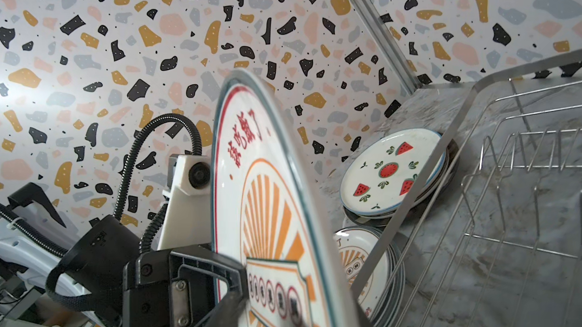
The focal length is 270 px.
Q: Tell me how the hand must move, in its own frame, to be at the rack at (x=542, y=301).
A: 242 millimetres right / 146 millimetres down / 104 millimetres forward
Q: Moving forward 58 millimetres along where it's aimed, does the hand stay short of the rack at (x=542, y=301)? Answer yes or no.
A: Yes
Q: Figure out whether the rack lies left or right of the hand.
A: Right
